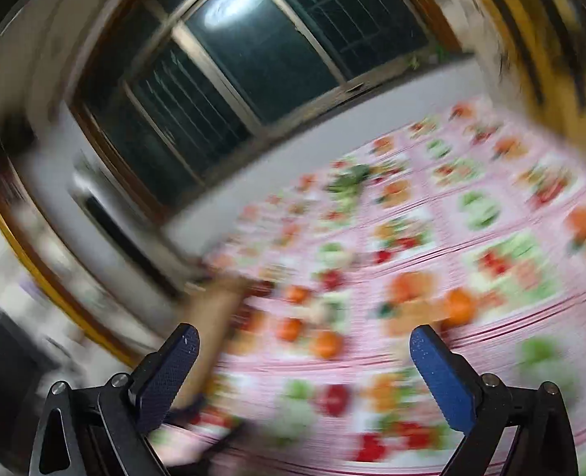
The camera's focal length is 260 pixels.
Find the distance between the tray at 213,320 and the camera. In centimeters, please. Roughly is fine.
49 cm.

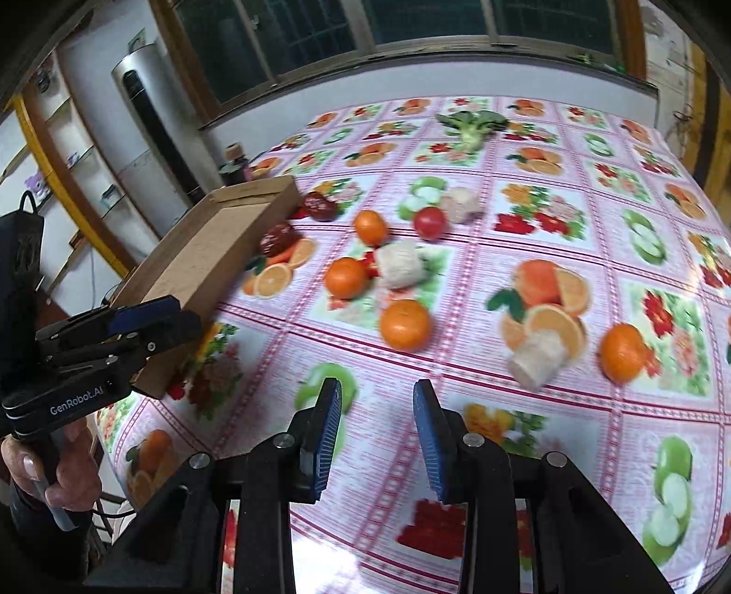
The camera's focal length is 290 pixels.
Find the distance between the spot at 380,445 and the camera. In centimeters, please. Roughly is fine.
15 cm.

